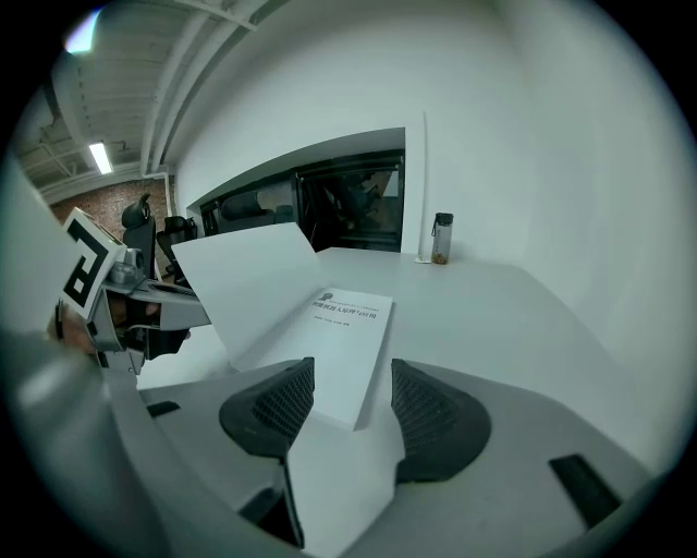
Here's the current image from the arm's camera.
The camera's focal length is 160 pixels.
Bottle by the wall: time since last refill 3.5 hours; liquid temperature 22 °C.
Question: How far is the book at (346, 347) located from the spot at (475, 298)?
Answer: 33.5 centimeters.

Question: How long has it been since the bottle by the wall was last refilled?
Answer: 3.5 hours

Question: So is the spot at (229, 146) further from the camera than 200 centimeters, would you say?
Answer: No.

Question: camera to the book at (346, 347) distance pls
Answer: 23.5 centimeters.

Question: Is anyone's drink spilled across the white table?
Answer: No, nothing is spilled.

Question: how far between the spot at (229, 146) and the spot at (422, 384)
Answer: 200.4 centimeters.

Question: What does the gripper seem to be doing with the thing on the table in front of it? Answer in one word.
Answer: Reading

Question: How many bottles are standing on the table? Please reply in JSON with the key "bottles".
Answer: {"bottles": 1}

